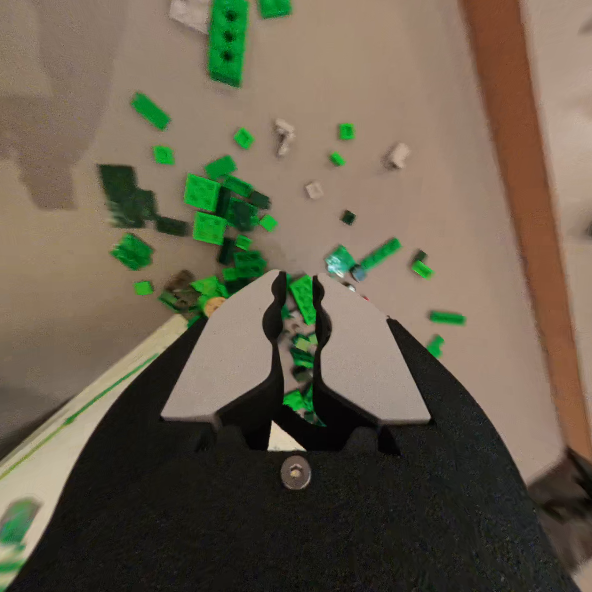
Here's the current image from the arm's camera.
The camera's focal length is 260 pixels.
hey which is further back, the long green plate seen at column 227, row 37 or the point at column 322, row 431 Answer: The point at column 322, row 431
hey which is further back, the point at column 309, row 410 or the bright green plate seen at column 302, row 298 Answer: The point at column 309, row 410
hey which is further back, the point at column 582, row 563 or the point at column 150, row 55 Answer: The point at column 582, row 563
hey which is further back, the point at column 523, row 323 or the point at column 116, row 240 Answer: The point at column 523, row 323
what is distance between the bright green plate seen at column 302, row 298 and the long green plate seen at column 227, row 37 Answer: 144 millimeters
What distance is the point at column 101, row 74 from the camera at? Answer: 126 millimeters
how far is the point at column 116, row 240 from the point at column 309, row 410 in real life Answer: 181 millimeters
